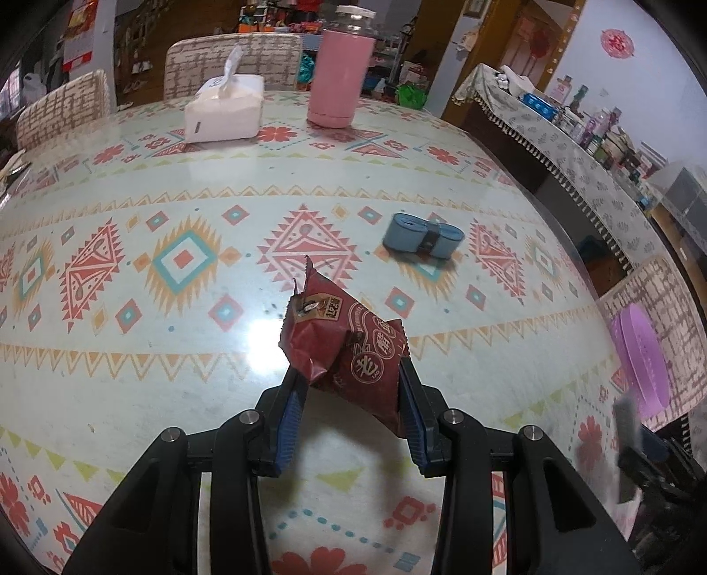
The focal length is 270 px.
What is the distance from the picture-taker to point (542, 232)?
31.8 centimetres

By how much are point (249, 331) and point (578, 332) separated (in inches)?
12.58

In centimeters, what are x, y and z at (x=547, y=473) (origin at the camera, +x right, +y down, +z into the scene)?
(5.5, 5.0, 4.9)

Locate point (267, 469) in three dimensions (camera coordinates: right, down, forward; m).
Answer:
(-0.024, 0.051, 0.064)

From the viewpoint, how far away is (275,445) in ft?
0.227

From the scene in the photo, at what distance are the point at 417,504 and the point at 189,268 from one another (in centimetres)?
20.6

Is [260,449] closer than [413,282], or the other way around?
[260,449]

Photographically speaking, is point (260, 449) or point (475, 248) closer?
point (260, 449)

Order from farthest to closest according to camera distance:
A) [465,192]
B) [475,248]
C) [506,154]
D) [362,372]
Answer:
[506,154], [465,192], [475,248], [362,372]

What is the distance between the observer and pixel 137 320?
0.436 feet

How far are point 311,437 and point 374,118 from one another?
18.36 inches

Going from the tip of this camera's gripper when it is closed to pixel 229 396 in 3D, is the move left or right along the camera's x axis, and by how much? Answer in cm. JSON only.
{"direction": "left", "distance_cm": 6.5}

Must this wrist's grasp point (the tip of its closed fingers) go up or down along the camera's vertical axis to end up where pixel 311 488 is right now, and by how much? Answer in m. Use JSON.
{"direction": "down", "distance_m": 0.062}

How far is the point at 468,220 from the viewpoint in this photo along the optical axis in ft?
0.887

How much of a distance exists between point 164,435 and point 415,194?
0.948 ft

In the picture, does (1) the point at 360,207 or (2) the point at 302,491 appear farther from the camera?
(1) the point at 360,207

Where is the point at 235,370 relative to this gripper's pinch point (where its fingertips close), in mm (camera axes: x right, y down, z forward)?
(-64, 7, 5)

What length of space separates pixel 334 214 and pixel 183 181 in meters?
0.156

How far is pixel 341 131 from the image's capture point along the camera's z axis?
33.2cm

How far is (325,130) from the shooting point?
0.324 meters

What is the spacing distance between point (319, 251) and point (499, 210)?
259 millimetres

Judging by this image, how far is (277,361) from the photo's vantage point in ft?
0.476

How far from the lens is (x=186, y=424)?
111mm

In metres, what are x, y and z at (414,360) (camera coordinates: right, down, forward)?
(0.039, 0.041, 0.165)

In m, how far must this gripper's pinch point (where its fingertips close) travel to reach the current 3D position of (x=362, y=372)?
0.032

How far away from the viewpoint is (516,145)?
3.575 feet

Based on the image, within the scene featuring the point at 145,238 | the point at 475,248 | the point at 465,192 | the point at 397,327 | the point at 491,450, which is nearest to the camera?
the point at 491,450
